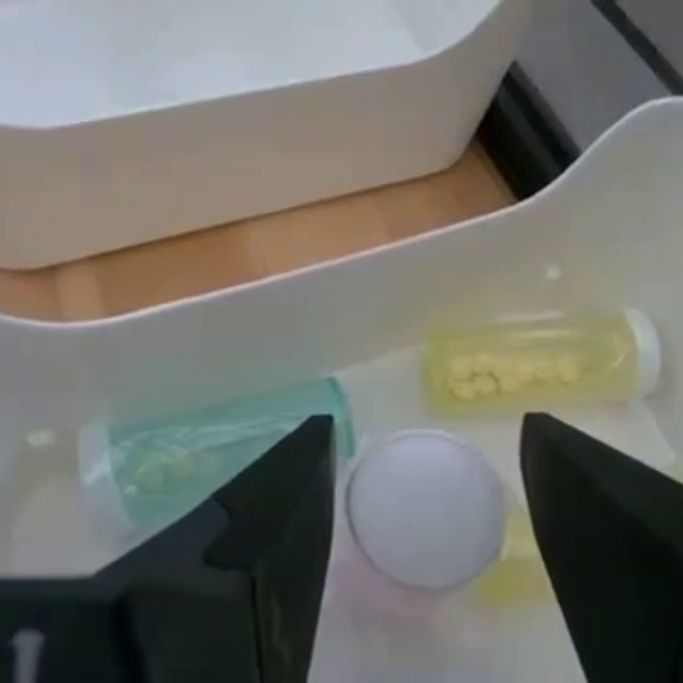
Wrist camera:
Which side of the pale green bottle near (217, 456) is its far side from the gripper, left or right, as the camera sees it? left
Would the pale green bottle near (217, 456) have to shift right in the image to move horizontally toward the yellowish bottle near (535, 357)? yes
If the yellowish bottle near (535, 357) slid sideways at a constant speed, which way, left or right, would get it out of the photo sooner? right
